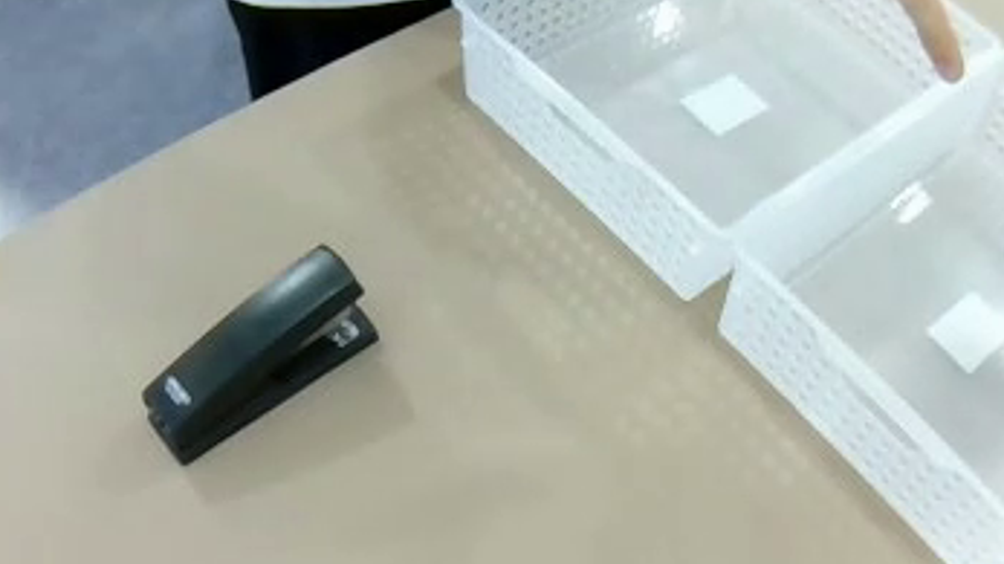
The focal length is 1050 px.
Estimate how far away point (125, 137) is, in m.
1.81
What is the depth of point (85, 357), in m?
0.52
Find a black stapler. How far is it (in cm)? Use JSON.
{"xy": [299, 328], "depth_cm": 47.8}
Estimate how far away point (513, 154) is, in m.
0.61
